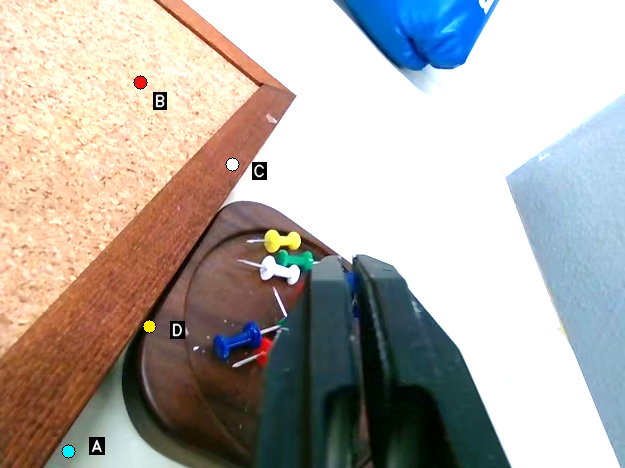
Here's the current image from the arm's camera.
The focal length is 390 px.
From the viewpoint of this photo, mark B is 0.144 meters away.
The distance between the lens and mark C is 0.148 meters.
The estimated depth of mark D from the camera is 0.095 meters.
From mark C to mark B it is 0.047 meters.
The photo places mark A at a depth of 0.077 meters.
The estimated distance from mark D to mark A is 0.029 meters.
